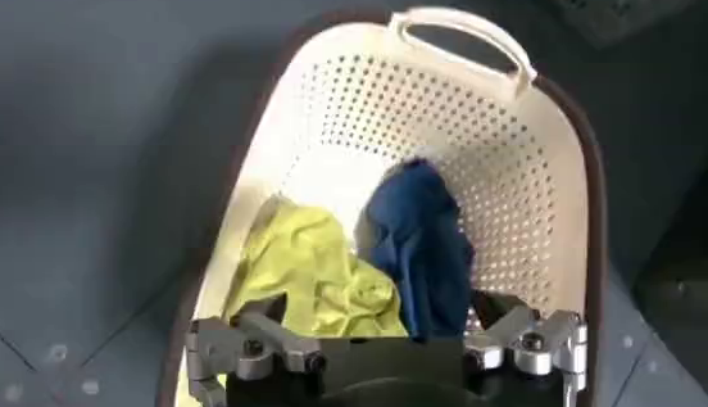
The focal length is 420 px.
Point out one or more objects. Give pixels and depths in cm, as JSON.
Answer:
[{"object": "yellow-green cloth", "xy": [307, 268], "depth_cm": 42.8}, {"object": "blue cloth", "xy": [420, 243], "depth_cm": 50.2}, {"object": "basket", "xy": [530, 190], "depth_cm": 44.2}]

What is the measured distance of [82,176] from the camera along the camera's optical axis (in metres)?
0.466

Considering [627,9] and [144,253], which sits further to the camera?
[627,9]

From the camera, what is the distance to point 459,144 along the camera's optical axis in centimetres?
48.3

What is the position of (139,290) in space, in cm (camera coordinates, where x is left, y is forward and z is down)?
(22.7, 45.1, 9.2)

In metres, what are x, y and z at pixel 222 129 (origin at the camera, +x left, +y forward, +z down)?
(0.159, 0.515, -0.091)

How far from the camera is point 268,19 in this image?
0.569 meters

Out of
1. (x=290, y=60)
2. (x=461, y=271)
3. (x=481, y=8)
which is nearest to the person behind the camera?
(x=290, y=60)

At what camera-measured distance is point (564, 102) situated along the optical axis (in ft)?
1.294

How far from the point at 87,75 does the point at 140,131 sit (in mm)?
93

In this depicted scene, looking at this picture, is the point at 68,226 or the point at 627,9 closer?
the point at 68,226

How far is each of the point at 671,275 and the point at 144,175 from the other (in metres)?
0.692

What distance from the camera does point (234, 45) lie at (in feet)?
1.794

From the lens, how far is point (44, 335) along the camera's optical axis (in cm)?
42.0

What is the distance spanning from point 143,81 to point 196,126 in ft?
0.279

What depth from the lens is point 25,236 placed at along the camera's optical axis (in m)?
0.438

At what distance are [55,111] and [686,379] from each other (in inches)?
35.55

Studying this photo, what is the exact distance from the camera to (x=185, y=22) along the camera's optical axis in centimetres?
54.2
